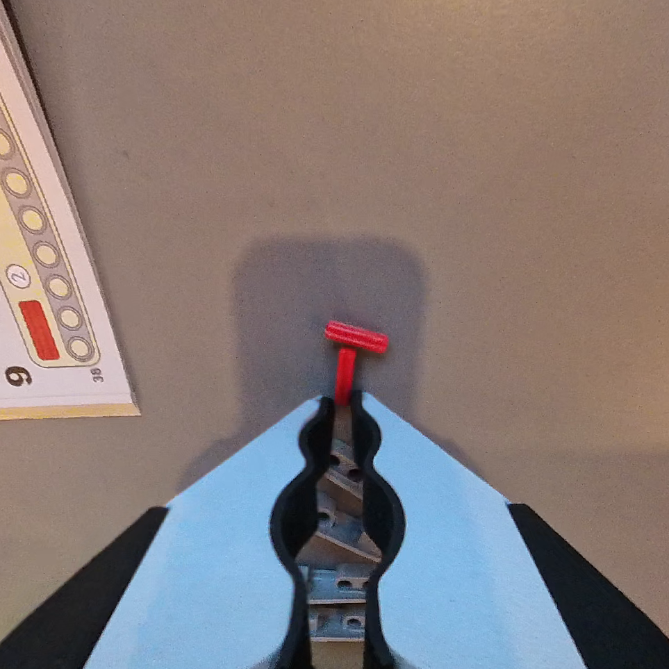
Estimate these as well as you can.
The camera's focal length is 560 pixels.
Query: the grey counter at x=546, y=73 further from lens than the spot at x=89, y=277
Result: no
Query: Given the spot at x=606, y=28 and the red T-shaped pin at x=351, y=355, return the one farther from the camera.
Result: the red T-shaped pin at x=351, y=355
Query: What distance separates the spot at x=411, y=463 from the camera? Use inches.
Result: around 4 inches
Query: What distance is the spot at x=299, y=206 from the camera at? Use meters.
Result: around 0.14 meters
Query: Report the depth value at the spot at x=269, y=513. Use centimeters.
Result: around 9 centimeters
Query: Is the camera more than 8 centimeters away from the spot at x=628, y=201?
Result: yes
